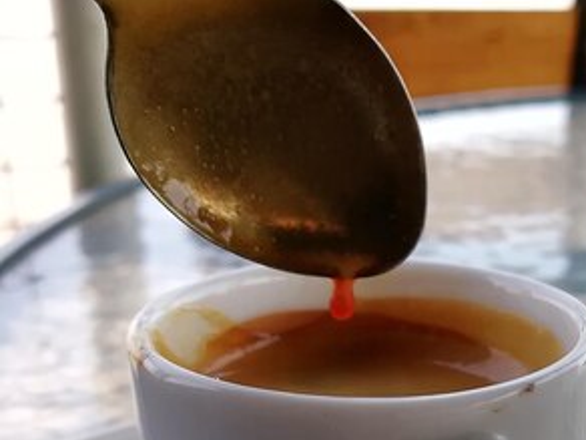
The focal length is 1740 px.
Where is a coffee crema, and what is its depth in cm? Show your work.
Position in the image: (380, 350)
Opposite edges: (191, 366), (560, 346)
Apparent span = sqrt((560 - 191)^2 + (366 - 346)^2) = 370 px
Physical span ≈ 5.9 cm
Distance from the camera = focal length * physical span / apparent span = 1740 * 5.9 / 370 = 27.7 cm
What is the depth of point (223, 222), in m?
0.271
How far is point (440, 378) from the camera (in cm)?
27.5
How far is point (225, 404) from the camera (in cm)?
22.3
